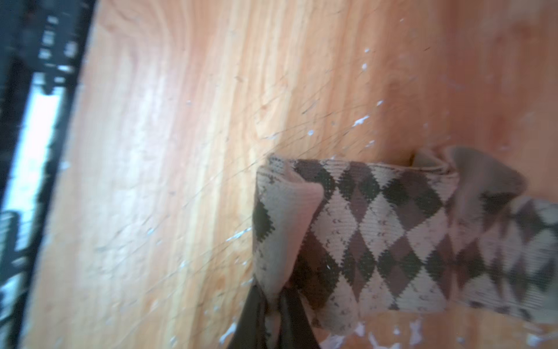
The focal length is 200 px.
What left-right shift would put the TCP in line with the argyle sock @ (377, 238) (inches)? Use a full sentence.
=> Taken left-right from the claw, the argyle sock @ (377, 238) is located 2.4 inches to the right.
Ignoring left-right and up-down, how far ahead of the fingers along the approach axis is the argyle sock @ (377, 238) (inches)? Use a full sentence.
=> The forward distance from the fingertips along the gripper's pointing direction to the argyle sock @ (377, 238) is 0.9 inches.
